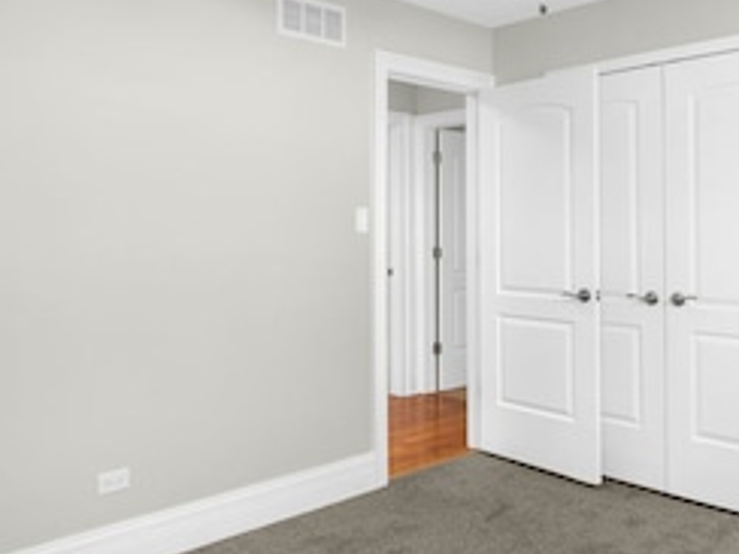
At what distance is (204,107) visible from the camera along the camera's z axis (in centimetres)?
312

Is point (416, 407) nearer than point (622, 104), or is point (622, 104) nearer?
point (622, 104)

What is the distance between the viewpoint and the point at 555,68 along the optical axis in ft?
13.5

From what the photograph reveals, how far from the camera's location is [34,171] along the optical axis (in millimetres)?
2660

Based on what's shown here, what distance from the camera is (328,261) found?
3.65 meters

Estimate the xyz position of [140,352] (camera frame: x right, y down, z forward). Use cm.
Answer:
(-93, 29, 300)

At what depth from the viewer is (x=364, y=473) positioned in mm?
3837

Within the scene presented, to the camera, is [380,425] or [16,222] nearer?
[16,222]

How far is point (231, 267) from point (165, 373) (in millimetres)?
537

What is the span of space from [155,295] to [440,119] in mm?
3099

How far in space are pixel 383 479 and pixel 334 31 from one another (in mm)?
2323

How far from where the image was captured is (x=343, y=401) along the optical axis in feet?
12.3

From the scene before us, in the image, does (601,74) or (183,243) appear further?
(601,74)

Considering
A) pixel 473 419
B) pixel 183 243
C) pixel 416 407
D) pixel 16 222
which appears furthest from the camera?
pixel 416 407

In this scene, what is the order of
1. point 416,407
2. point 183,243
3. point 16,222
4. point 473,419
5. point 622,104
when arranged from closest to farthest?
point 16,222 → point 183,243 → point 622,104 → point 473,419 → point 416,407

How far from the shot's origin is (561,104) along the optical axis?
3.97 m

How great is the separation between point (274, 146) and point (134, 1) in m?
0.87

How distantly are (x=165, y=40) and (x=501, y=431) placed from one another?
9.38ft

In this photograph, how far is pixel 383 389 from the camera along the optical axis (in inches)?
154

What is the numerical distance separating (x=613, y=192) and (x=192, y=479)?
2520mm

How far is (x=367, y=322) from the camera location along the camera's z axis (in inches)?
151

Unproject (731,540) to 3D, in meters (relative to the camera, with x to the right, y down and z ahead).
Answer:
(1.55, 1.10, 3.23)

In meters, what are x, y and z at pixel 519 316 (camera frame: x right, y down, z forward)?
(0.87, 0.21, 4.29)
